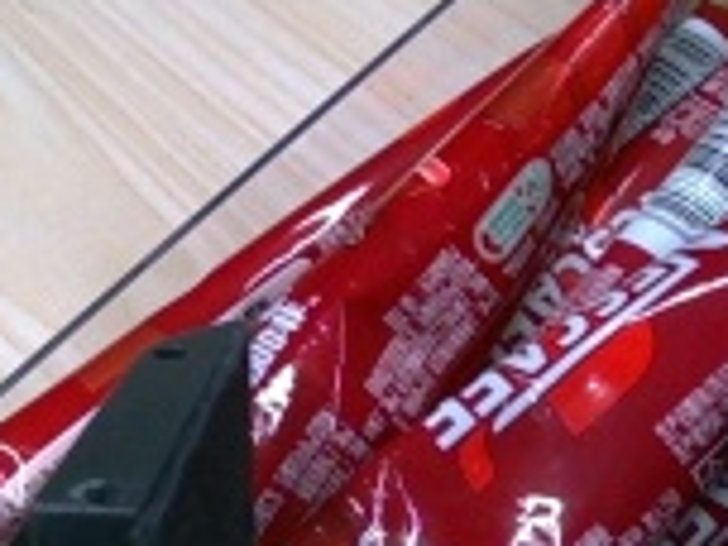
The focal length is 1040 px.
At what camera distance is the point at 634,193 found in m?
0.129

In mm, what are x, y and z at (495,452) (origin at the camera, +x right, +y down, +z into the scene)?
(13, 18, 101)

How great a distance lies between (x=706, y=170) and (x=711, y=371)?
3.5 centimetres

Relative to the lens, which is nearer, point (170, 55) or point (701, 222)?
point (701, 222)

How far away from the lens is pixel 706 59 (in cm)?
15.0

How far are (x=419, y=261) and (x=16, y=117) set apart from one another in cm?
16.3

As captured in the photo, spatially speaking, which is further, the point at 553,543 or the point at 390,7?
the point at 390,7

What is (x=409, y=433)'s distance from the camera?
0.341ft

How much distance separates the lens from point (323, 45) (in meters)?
0.252

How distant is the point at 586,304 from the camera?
0.112m

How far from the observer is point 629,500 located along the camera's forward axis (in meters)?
0.099

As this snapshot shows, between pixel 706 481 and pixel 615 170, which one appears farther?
pixel 615 170

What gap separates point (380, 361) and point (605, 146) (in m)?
0.042

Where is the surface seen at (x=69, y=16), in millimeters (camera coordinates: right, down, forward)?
(-74, -65, 270)

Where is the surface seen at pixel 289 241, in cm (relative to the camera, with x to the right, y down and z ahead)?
(-0.9, -0.4, 12.8)

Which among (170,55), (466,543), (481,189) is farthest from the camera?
(170,55)

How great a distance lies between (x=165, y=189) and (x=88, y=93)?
0.128 ft

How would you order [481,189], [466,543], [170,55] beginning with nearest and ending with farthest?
[466,543]
[481,189]
[170,55]

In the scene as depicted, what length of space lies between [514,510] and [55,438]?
0.052 m

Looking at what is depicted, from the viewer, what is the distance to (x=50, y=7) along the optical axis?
0.273 meters

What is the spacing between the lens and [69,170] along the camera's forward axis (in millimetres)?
237

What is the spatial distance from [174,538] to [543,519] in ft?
0.139

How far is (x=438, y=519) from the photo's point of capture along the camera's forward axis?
9.8 centimetres
